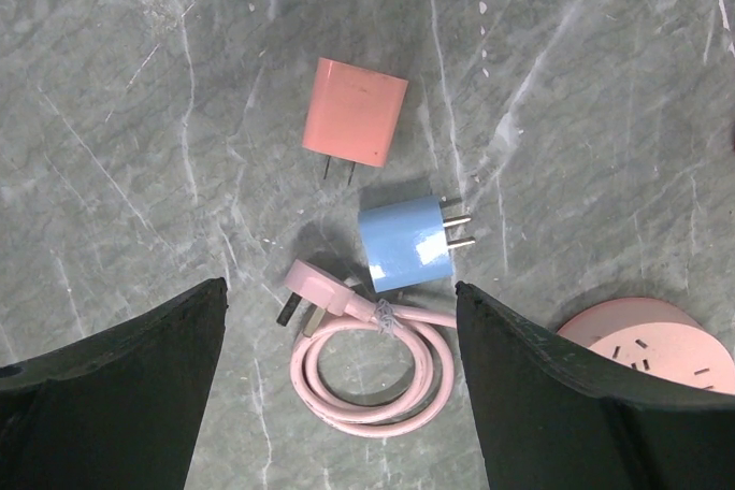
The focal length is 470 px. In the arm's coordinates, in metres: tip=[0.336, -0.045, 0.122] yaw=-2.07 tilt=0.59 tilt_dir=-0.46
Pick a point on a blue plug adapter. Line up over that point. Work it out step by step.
Blue plug adapter: at (401, 244)
Where the gripper would land: (353, 207)
Offset right in the image ≈ 0.025 m
Offset up in the image ≈ -0.013 m
Image right, in the arm's axes = (cos(yaw), sin(yaw)) = (cos(-2.07), sin(-2.07)) = (-0.479, -0.878)
Image up, in the arm's axes = (-sin(yaw), cos(yaw)) = (0.878, -0.479)
Move = offset right · image right + offset up · image up = 0.025 · (-0.479, -0.878) + (-0.013) · (0.878, -0.479) = (-0.023, -0.016) m
New position = tip + move = (0.336, -0.045) + (-0.023, -0.016) = (0.313, -0.061) m
Length of the move = √((-0.023)² + (-0.016)²) = 0.028 m
Already lined up (within 0.02 m)? 0.028 ≥ 0.02, so no
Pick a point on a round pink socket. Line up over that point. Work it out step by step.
Round pink socket: at (658, 345)
Where the gripper would land: (353, 207)
Offset right in the image ≈ 0.166 m
Offset up in the image ≈ -0.068 m
Image right, in the arm's axes = (cos(yaw), sin(yaw)) = (cos(-2.07), sin(-2.07)) = (-0.479, -0.878)
Image up, in the arm's axes = (-sin(yaw), cos(yaw)) = (0.878, -0.479)
Move = offset right · image right + offset up · image up = 0.166 · (-0.479, -0.878) + (-0.068) · (0.878, -0.479) = (-0.139, -0.113) m
New position = tip + move = (0.336, -0.045) + (-0.139, -0.113) = (0.197, -0.158) m
Length of the move = √((-0.139)² + (-0.113)²) = 0.179 m
Already lined up (within 0.02 m)? 0.179 ≥ 0.02, so no
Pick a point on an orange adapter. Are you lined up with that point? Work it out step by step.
Orange adapter: at (355, 112)
Where the gripper would land: (353, 207)
Offset right in the image ≈ 0.001 m
Offset up in the image ≈ 0.052 m
Image right, in the arm's axes = (cos(yaw), sin(yaw)) = (cos(-2.07), sin(-2.07)) = (-0.479, -0.878)
Image up, in the arm's axes = (-sin(yaw), cos(yaw)) = (0.878, -0.479)
Move = offset right · image right + offset up · image up = 0.001 · (-0.479, -0.878) + 0.052 · (0.878, -0.479) = (0.045, -0.026) m
New position = tip + move = (0.336, -0.045) + (0.045, -0.026) = (0.381, -0.071) m
Length of the move = √(0.045² + (-0.026)²) = 0.052 m
Lined up (within 0.02 m)? 0.052 ≥ 0.02, so no
